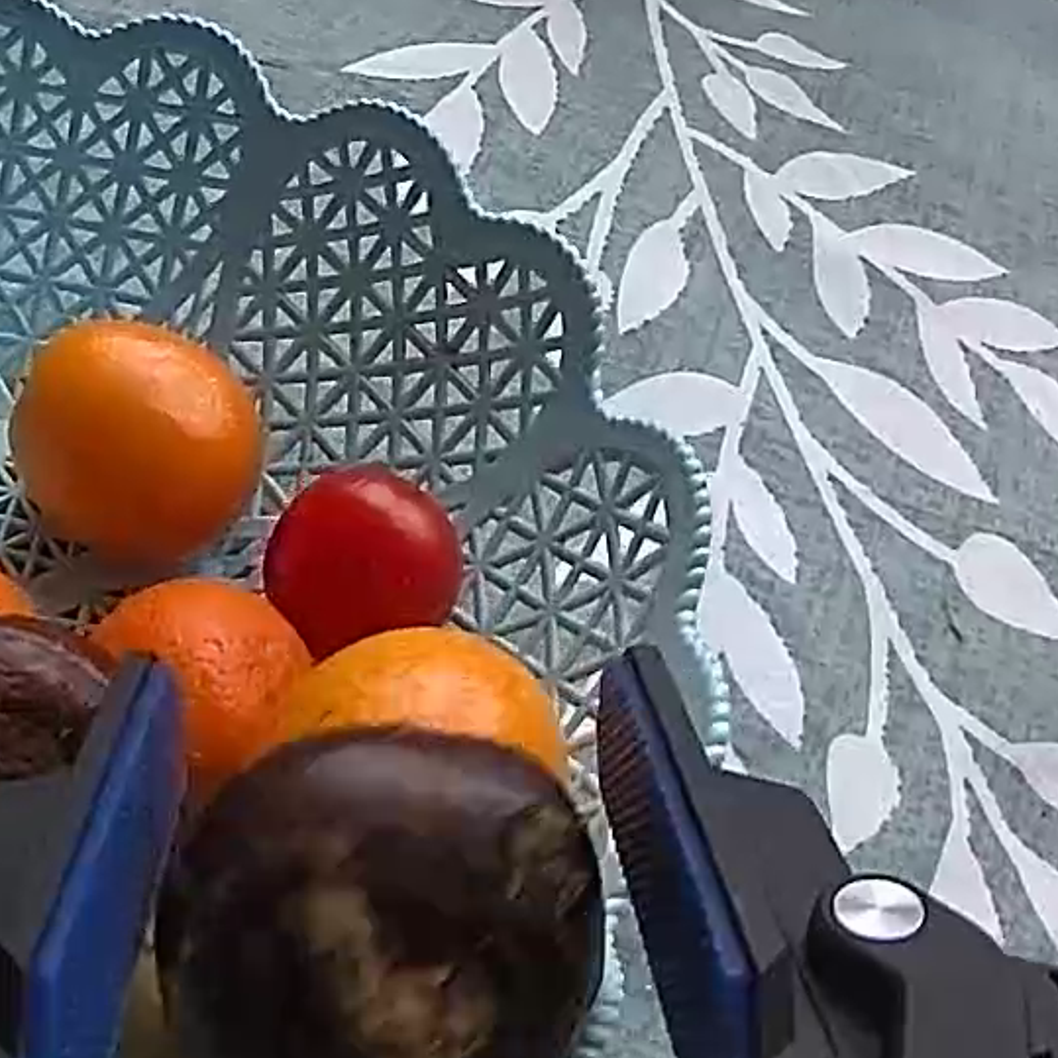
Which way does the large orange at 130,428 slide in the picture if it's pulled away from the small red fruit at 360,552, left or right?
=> left
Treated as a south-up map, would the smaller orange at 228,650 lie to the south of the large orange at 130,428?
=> no
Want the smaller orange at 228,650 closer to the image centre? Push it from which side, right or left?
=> left
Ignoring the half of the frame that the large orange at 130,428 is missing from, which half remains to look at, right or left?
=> left
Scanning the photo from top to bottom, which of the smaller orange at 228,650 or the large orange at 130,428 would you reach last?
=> the smaller orange
